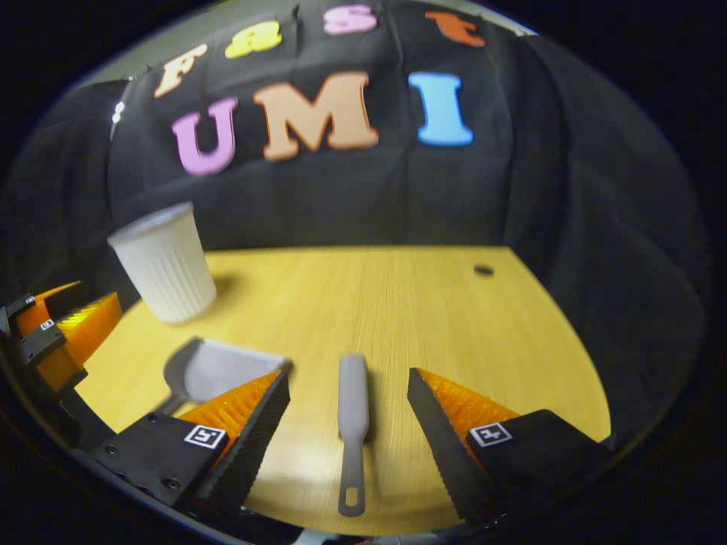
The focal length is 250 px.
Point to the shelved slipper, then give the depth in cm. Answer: Not found
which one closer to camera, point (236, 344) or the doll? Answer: Can't see any doll
